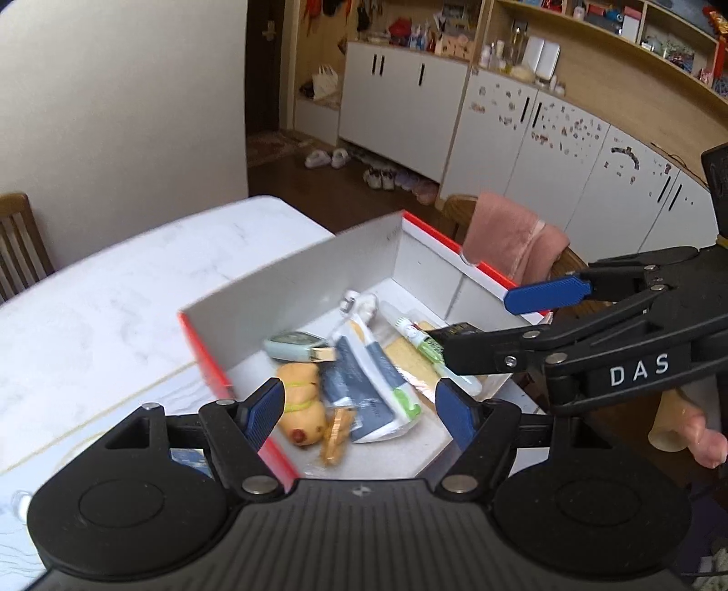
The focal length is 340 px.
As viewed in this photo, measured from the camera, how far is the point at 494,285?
1.128 ft

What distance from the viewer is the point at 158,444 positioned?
0.069 meters

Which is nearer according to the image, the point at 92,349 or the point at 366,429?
the point at 366,429

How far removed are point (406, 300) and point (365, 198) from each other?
185.7 cm

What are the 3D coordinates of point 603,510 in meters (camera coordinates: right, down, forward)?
(0.045, 0.039, 0.042)

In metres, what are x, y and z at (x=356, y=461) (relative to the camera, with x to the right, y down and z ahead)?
(-0.004, 0.146, 0.292)

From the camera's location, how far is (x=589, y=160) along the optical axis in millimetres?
1294

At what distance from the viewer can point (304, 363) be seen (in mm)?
307

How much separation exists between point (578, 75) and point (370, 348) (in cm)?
205.8

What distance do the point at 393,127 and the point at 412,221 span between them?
2018 mm

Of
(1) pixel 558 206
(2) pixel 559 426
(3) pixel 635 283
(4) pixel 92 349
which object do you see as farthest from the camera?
(1) pixel 558 206

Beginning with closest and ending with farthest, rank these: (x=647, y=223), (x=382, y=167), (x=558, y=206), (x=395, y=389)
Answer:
(x=395, y=389)
(x=647, y=223)
(x=558, y=206)
(x=382, y=167)

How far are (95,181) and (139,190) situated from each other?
7.32 inches

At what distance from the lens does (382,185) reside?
2271 mm

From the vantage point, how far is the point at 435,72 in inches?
64.99

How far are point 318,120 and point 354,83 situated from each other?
0.572 m

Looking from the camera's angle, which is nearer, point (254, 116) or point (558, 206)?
point (558, 206)

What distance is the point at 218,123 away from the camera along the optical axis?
107.2 cm

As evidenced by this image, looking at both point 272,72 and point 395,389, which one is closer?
point 395,389

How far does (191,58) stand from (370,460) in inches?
49.35

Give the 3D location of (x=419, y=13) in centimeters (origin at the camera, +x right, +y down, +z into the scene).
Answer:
(42.4, -207.2, 175.1)

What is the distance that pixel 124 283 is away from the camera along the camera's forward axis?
16.11 inches

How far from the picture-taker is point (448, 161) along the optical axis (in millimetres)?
1923
